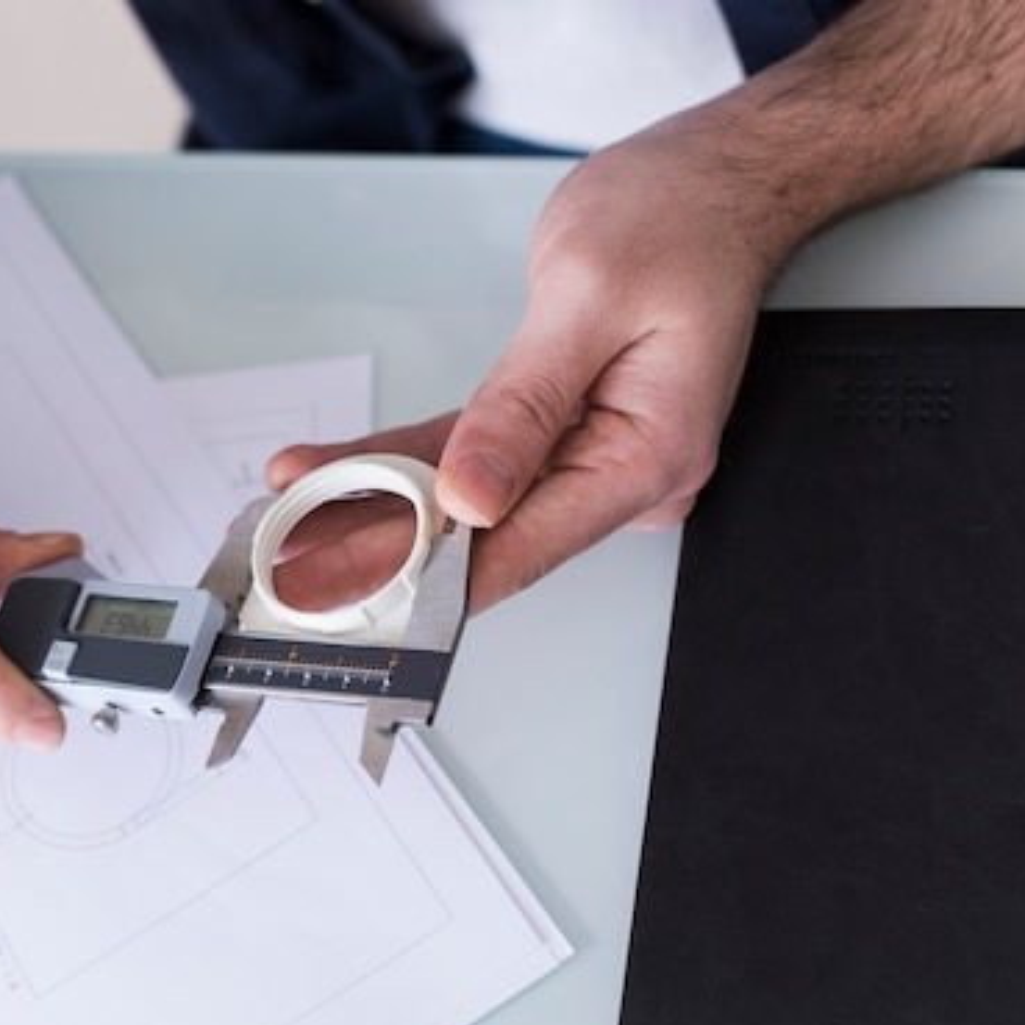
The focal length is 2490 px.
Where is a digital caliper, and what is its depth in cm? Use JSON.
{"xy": [251, 623], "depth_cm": 62.0}
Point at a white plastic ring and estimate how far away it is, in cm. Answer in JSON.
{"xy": [329, 490], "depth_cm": 64.2}
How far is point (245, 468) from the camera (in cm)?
73.8
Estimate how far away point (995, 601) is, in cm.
63.7
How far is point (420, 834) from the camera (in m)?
0.669
